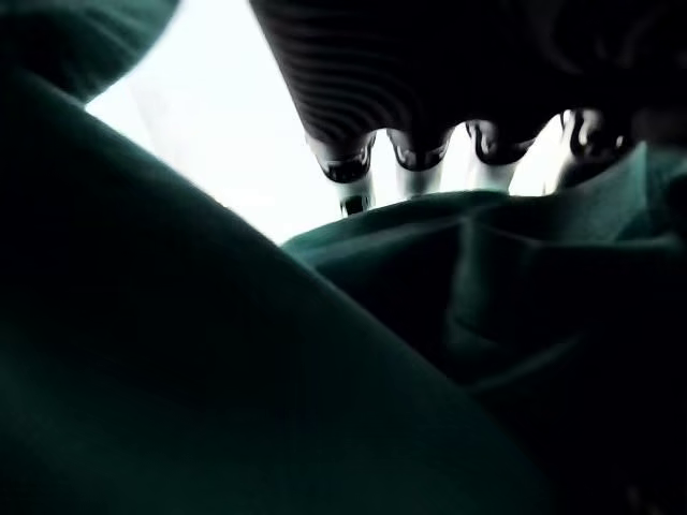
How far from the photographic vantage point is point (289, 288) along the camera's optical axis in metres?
0.067

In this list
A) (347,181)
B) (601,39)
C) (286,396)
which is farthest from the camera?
(347,181)

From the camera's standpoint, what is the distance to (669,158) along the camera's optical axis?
0.073 m

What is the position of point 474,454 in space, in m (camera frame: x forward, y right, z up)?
(0.065, 0.024, -0.034)

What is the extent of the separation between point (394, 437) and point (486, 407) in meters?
0.022

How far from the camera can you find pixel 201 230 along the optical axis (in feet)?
0.213

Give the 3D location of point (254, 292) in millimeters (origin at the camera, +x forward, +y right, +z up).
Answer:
(65, -19, -3)

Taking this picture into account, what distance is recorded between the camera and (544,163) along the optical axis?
0.481 feet

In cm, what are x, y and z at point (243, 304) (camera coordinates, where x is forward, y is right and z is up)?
(6.3, -2.1, -0.5)

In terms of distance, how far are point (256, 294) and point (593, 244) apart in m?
0.073

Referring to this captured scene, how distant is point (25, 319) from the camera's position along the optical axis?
53 millimetres

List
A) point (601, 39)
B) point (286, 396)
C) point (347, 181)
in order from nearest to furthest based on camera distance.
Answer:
point (601, 39) < point (286, 396) < point (347, 181)

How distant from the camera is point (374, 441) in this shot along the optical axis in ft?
0.201

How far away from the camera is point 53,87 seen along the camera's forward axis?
6.5cm

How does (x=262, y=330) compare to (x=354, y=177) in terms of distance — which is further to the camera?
(x=354, y=177)

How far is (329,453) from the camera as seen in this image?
2.29 inches

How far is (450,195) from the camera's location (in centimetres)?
8.6

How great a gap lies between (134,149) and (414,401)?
0.246 ft

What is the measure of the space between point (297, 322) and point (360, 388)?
0.018 meters

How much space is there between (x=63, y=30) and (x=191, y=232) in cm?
4.9

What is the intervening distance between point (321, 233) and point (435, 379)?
46 millimetres

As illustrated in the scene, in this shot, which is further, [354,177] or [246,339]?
[354,177]

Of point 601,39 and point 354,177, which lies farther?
point 354,177
